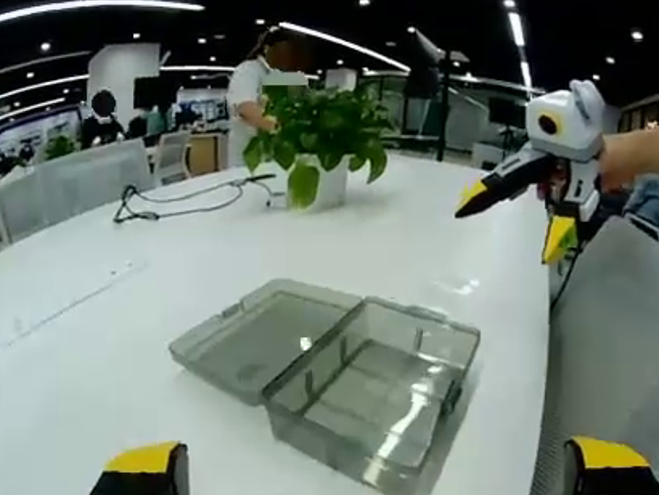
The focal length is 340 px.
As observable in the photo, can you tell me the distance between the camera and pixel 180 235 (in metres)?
0.624

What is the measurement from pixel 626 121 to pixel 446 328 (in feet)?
19.154

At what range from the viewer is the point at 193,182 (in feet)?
3.715

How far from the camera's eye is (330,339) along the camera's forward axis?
10.94 inches

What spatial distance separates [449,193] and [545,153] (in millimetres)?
755

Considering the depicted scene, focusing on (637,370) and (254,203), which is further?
(254,203)

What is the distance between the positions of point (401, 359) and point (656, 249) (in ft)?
1.074

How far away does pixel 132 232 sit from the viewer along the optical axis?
2.155 ft

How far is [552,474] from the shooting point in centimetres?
17.2

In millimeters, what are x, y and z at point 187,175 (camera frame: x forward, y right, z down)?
(2954, -1339, -701)

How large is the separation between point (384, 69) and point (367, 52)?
1.469ft

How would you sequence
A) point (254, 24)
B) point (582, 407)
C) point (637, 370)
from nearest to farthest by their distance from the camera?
point (637, 370)
point (582, 407)
point (254, 24)

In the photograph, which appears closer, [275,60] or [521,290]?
[521,290]

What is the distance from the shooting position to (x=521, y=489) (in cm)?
16.3

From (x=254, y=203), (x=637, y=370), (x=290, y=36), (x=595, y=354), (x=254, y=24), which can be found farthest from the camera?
(x=254, y=24)

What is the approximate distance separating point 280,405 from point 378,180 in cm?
103.2

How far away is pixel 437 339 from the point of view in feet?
0.959

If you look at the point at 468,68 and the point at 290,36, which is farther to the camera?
the point at 468,68

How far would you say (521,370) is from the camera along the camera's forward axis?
284 mm

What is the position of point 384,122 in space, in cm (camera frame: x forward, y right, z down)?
(71.4, 11.5, -28.0)

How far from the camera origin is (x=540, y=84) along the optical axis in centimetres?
436.6

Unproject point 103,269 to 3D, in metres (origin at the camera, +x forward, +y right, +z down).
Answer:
(0.492, -0.392, 0.021)

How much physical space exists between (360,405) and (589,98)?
0.359 m
